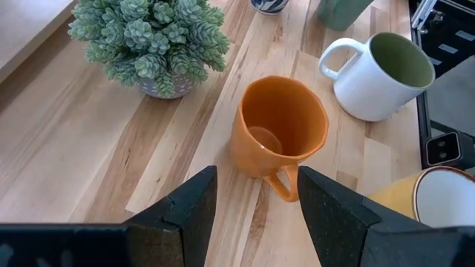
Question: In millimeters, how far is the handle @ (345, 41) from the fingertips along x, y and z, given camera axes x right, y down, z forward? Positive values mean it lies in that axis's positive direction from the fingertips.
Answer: [130, -143, 206]

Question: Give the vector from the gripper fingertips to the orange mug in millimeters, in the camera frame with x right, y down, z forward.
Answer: [41, -36, 182]

